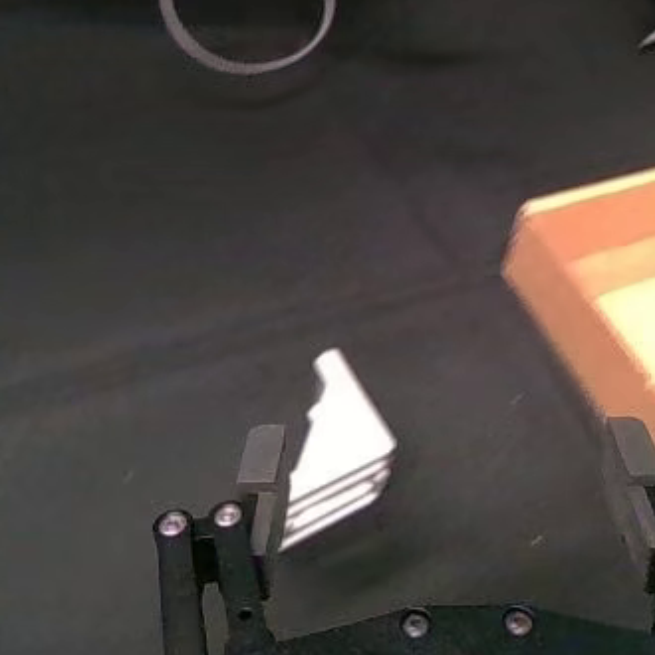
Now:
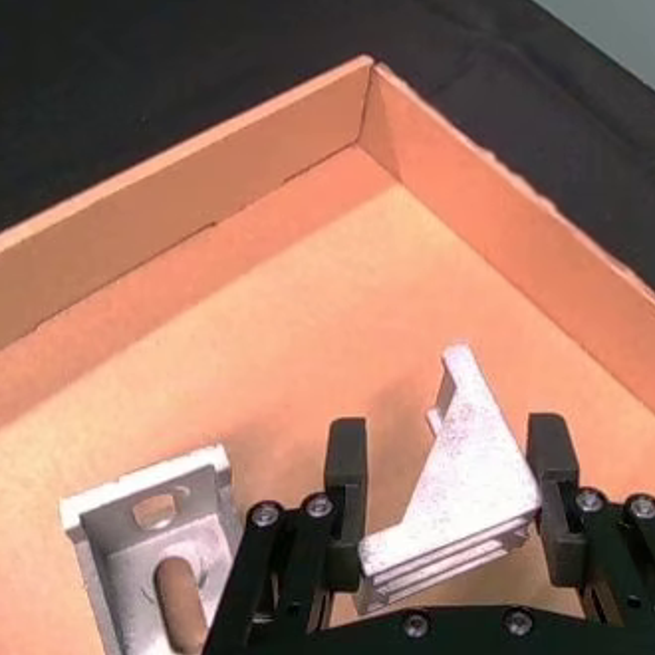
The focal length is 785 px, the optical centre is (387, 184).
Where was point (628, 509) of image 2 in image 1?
on the gripper
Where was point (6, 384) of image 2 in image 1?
[622, 265]
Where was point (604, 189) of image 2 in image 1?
out of view
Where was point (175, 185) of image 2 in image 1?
out of view
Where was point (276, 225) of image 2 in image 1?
out of view
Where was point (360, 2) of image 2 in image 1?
out of view
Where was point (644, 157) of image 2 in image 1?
out of view
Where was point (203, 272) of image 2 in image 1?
out of view
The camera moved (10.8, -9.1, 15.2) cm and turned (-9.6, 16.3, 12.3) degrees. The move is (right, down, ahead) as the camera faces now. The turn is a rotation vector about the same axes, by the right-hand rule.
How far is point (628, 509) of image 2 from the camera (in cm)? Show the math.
In image 1: it moves with the camera, so can't triangulate
Depth ≈ 13.7 cm
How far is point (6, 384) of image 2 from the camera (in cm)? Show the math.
In image 1: (622, 265)
Lens distortion: small
With the camera's turn undone = (622, 265) rotated by (9.6, -16.3, -12.3) degrees = (391, 106)
Shift in x = 391 - 6 = 385 px
Pixels from centre = 391 - 387 = 4 px
Depth = (focal length × move right - pixels from centre × move ahead) / shift = (785 × 10.8 - 4 × 15.2) / 385 = (8478 - 60.8) / 385 = 8417.2 / 385 = 21.9 cm
